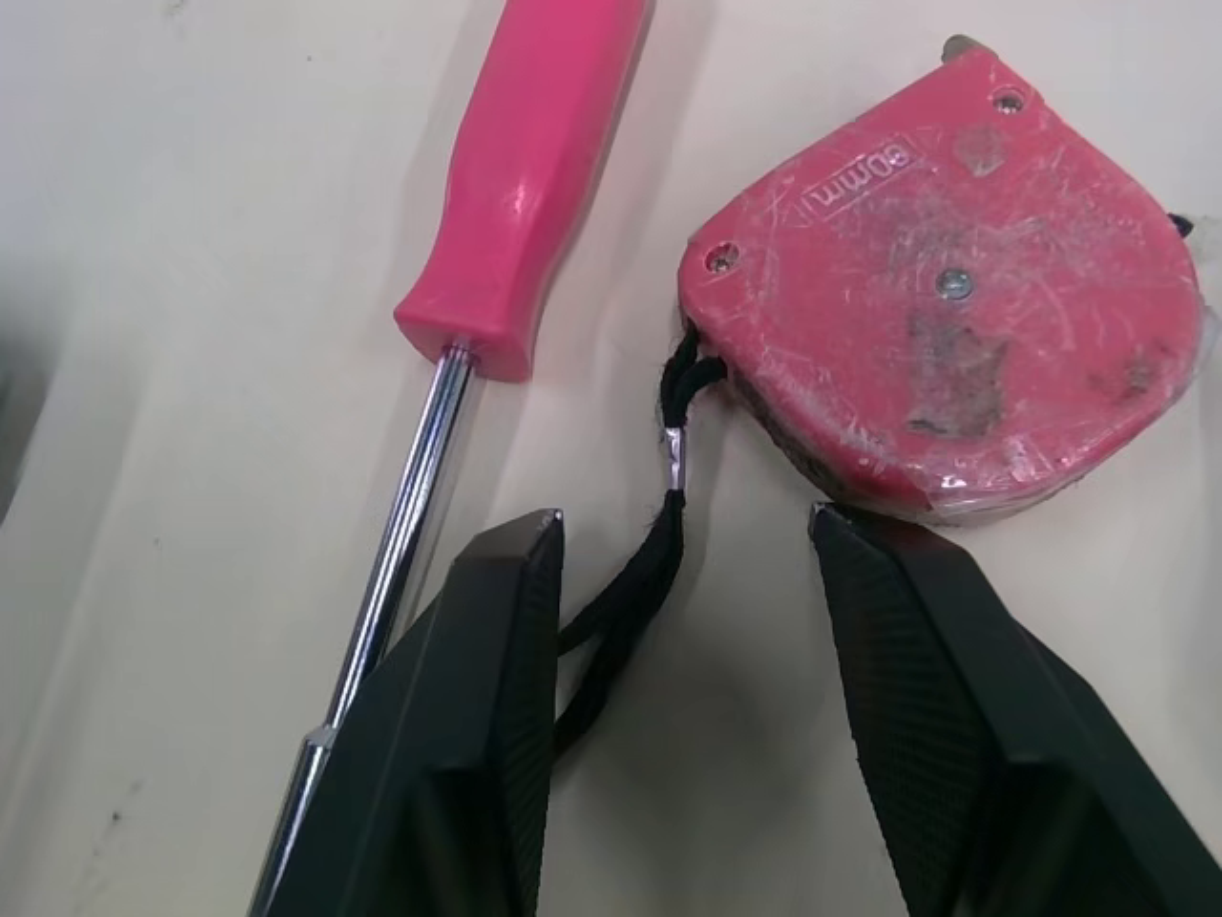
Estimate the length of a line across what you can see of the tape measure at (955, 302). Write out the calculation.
Physical size ≈ 5.6 cm
Endpoints: (829, 134), (1083, 473)
Size in the image = √((1083 − 829)² + (473 − 134)²) = 424 px
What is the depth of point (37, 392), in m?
0.128
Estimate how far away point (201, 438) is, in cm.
12.4
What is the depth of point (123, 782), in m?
0.107
